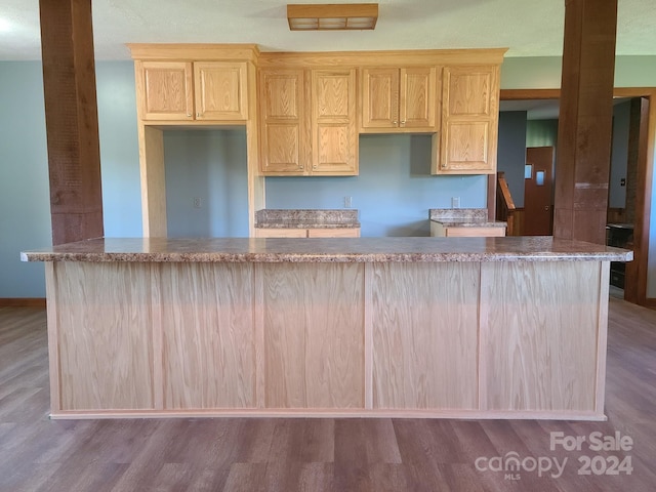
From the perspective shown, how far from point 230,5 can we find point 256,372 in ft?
7.99

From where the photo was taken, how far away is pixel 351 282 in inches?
81.0

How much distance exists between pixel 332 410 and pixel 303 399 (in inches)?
6.2

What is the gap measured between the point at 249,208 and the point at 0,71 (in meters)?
2.85

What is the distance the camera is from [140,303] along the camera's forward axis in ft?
6.81

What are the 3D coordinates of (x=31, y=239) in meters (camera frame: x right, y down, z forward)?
(-3.06, -0.07, 4.29)

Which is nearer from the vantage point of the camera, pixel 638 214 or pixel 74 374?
pixel 74 374

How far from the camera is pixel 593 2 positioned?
210 centimetres

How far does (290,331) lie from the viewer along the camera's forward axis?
2092 mm

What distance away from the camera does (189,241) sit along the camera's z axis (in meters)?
2.27

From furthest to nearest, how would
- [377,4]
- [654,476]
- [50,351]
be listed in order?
1. [377,4]
2. [50,351]
3. [654,476]

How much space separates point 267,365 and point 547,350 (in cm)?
140

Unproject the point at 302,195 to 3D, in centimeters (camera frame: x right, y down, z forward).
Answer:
(-26, -53, 432)

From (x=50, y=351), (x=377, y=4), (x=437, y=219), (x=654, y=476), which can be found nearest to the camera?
(x=654, y=476)

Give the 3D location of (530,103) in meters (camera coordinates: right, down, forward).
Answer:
(2.95, -2.08, 6.08)

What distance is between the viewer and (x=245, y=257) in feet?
5.94

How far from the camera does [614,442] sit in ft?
6.29

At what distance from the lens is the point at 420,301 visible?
2059 millimetres

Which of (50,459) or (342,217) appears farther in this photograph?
(342,217)

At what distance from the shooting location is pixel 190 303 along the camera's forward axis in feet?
6.83

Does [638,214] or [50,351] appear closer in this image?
[50,351]

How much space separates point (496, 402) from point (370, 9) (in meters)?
2.58

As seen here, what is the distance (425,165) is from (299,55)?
1621 mm
